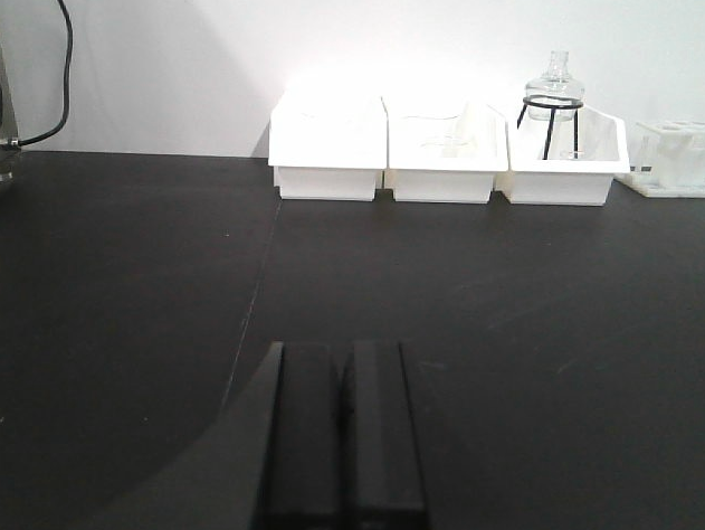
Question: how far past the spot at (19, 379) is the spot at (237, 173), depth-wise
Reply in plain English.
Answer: Estimated 43.8 centimetres.

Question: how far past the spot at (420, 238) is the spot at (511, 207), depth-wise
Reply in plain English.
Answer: Estimated 9.8 centimetres.

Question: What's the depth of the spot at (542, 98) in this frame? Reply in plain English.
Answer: 73.4 centimetres from the camera.

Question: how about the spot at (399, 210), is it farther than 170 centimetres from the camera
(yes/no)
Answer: No

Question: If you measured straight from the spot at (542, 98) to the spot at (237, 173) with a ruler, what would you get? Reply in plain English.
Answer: approx 44.1 centimetres

